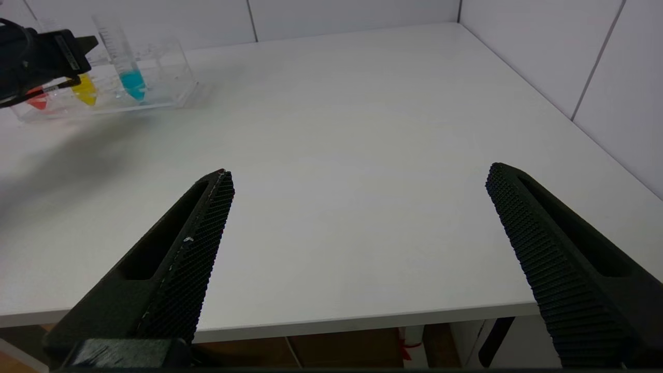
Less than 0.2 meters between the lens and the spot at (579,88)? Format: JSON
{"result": false}
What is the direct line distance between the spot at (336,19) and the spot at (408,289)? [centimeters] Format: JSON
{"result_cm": 65.3}
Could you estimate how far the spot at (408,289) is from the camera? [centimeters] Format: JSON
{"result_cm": 26.5}
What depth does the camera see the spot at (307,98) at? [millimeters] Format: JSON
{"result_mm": 524}
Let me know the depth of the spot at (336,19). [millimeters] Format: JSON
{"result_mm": 733}
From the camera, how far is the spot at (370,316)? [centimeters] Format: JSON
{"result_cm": 25.2}
